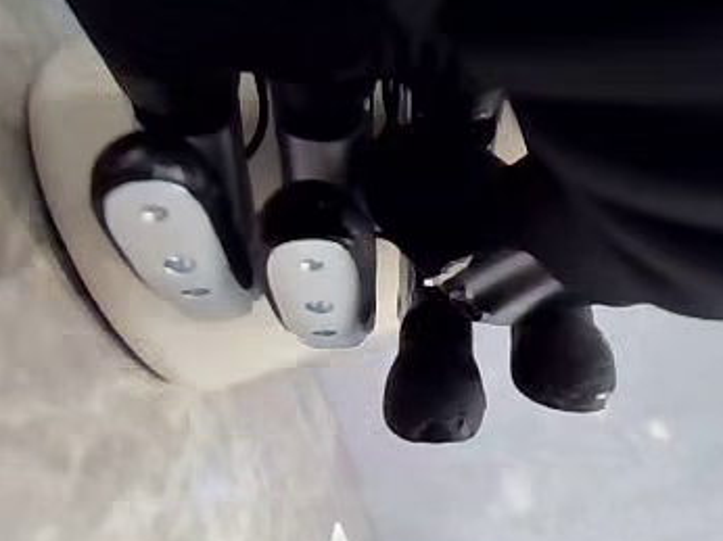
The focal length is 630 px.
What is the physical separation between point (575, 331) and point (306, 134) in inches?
2.15

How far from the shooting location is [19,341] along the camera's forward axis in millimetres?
103

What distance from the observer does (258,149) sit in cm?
13.8

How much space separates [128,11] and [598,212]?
0.168ft

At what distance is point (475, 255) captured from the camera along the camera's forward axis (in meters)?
0.099

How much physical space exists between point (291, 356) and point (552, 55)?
11.8cm

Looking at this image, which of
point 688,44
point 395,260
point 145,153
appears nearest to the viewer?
point 688,44

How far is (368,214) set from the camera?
108mm

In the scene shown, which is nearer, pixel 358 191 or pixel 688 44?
pixel 688 44

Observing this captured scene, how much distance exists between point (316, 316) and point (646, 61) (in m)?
0.079

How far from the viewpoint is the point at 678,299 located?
0.234 ft

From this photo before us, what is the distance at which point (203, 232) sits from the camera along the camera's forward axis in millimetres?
111

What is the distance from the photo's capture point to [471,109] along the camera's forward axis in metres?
0.106

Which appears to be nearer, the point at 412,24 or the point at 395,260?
the point at 412,24

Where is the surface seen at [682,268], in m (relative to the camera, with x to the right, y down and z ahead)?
(0.034, 0.000, 0.064)

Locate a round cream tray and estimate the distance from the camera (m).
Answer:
[65, 147], 0.129 m

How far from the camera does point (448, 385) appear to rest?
113 mm

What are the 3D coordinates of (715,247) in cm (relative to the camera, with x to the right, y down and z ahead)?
(3.5, -0.2, 6.0)
